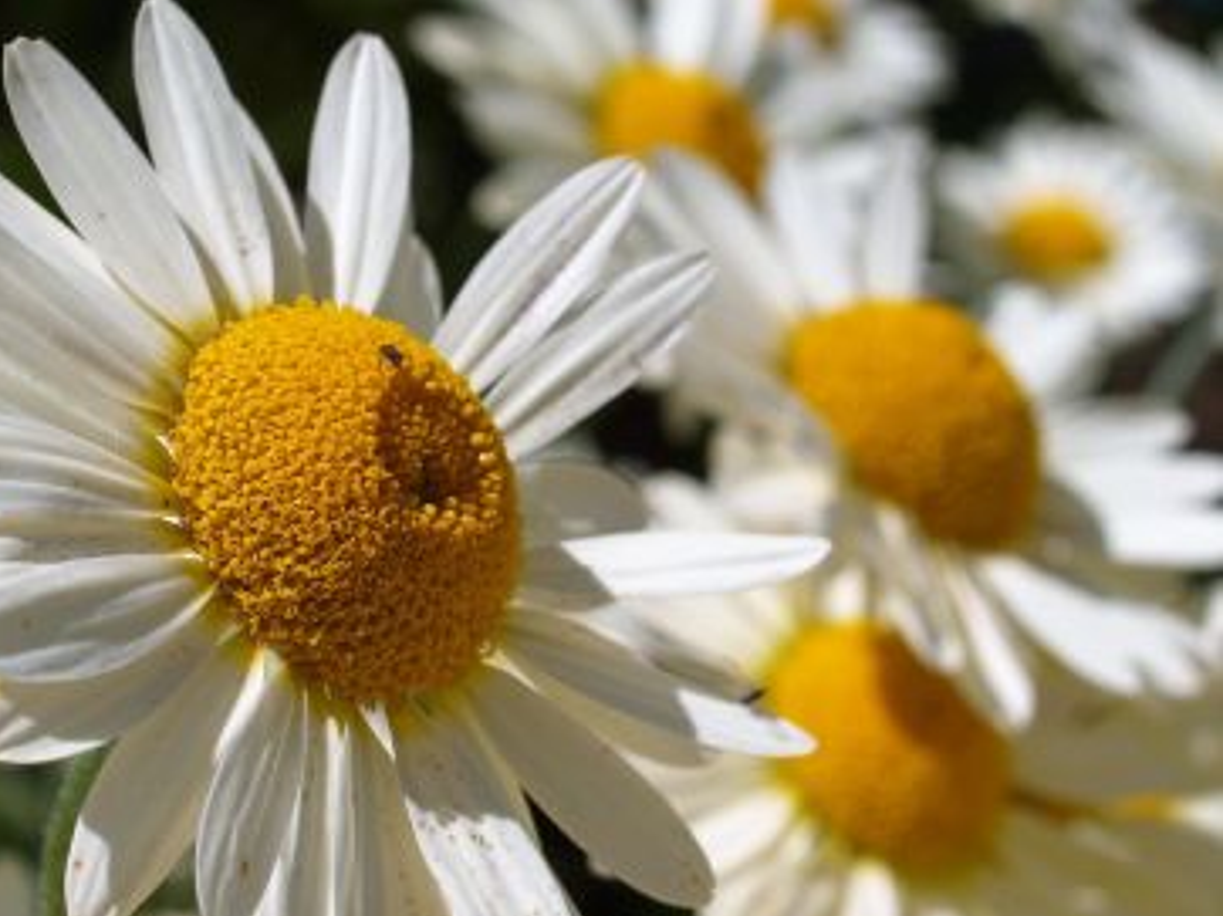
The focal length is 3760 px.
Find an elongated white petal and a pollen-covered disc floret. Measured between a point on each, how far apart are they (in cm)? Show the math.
Elongated white petal: at (204, 150), depth ~ 13.9 cm
Pollen-covered disc floret: at (346, 498), depth ~ 13.4 cm
Difference across the image ~ 1.4 cm
Depth difference = 13.9 - 13.4 = 0.5 cm
Total distance = sqrt(difference across the image**2 + depth difference**2) = sqrt(1.4**2 + 0.5**2) = 1.5 cm
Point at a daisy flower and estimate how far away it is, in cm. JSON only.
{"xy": [302, 525], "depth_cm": 13.4}
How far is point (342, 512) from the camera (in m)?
0.134
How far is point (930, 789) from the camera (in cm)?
18.4
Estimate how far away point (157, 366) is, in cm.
13.7
